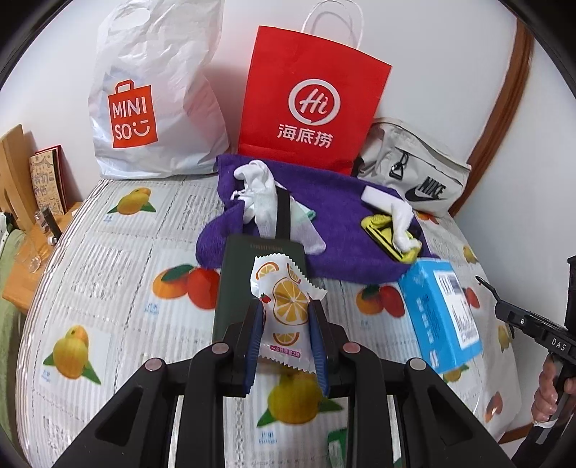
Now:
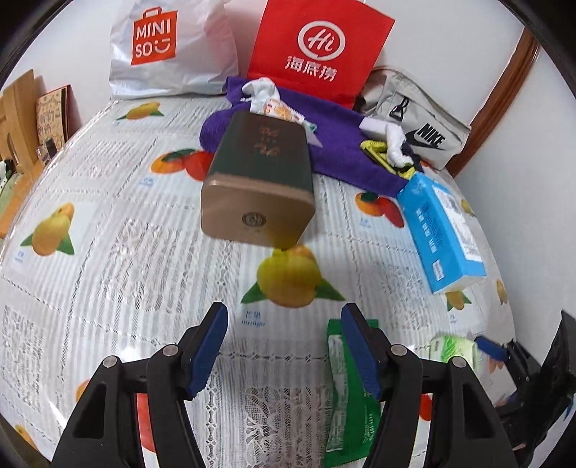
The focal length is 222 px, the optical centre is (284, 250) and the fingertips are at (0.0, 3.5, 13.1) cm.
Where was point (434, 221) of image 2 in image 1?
[433, 313]
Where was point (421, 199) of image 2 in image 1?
[421, 290]
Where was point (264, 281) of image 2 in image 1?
[273, 406]
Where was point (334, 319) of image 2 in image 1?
[334, 430]
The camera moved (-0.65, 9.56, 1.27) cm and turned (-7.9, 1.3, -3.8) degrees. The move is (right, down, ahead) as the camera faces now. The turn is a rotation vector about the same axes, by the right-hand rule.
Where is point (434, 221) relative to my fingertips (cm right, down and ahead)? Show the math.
In image 1: (433, 313)
Lens distortion: too large to triangulate
Estimated depth: about 22.5 cm
Right of the camera: about 18.4 cm
Down from the camera: about -3.5 cm
Offset = (right, down, depth) - fingertips = (18.4, -3.5, 22.5) - (0.0, 3.5, 13.1) = (18.4, -7.0, 9.4) cm
Between the fingers? no
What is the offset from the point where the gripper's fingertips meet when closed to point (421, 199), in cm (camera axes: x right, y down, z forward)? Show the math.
In image 1: (421, 290)
Lens distortion: too large to triangulate
Estimated depth: about 24.7 cm
Right of the camera: about 18.1 cm
Down from the camera: about -6.7 cm
Offset = (right, down, depth) - fingertips = (18.1, -6.7, 24.7) - (0.0, 3.5, 13.1) = (18.1, -10.2, 11.6) cm
Between the fingers? no
